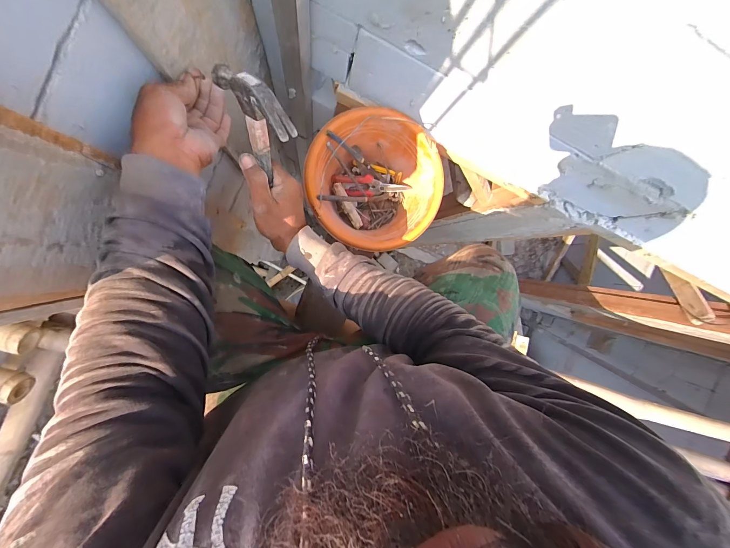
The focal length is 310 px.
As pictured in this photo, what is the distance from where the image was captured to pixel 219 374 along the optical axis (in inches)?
15.68

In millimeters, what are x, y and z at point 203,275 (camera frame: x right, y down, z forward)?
(-175, 2, 341)

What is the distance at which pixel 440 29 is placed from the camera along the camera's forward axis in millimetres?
379

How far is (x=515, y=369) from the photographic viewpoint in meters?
0.300

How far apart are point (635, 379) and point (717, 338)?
1.067 meters

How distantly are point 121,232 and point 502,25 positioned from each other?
1.458 feet

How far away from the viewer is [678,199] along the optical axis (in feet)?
1.675

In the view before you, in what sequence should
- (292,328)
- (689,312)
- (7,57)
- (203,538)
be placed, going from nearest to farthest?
(203,538) → (7,57) → (292,328) → (689,312)

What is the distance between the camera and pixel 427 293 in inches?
17.67

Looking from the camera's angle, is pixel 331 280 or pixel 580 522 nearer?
pixel 580 522

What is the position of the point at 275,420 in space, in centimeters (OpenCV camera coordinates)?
(-7.6, 12.5, 26.8)

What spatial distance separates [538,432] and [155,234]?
1.217 ft

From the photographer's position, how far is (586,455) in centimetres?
20.6

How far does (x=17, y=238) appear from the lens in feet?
0.891

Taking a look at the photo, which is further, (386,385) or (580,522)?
(386,385)

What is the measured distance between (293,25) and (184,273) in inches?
13.96

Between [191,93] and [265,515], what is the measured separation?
0.441 meters

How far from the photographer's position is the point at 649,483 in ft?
0.624

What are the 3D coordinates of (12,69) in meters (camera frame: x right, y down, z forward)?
(-0.264, -0.153, 0.236)

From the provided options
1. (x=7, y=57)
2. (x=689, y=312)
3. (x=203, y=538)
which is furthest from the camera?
(x=689, y=312)

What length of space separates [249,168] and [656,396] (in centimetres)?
269.6

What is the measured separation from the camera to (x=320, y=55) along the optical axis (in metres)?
0.520

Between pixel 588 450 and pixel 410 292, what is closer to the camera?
pixel 588 450
